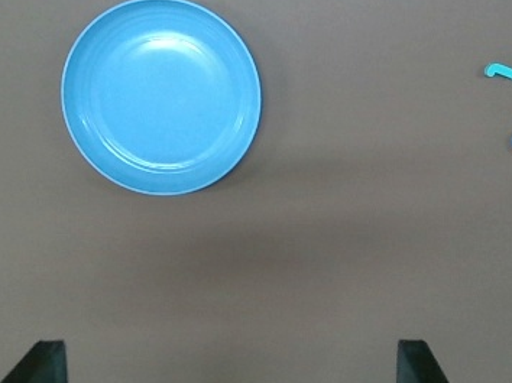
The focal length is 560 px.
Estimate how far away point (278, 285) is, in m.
0.616
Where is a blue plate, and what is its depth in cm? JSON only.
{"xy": [161, 97], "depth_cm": 57.0}
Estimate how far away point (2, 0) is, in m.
0.561
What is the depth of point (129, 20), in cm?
55.2
